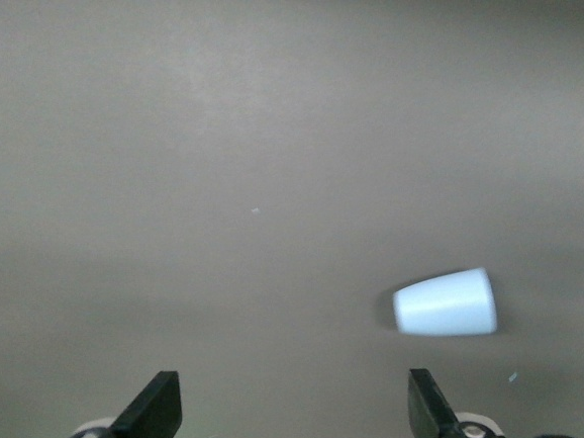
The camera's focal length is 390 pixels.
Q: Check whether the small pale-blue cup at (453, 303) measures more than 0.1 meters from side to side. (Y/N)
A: N
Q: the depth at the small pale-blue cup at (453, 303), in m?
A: 0.483 meters
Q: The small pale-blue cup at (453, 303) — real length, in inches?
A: 4.8 inches
